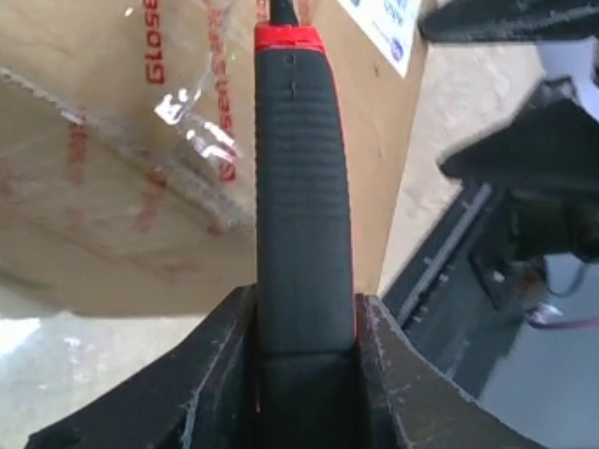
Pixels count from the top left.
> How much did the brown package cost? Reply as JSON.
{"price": null, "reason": "The photo does not show what the package cost."}
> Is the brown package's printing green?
No, it's red.
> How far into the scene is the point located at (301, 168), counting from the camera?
12.0 cm
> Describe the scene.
A long black object with ridges and red edging is held upright between dark gripper jaws. Behind it is a brown package with red printing and shiny clear tape, lying on a pale surface. Blurry dark shapes are visible on the right.
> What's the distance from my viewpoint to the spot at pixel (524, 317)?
69.8 cm
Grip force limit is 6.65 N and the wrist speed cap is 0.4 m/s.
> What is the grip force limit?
The grip force limit is 6.65 N.
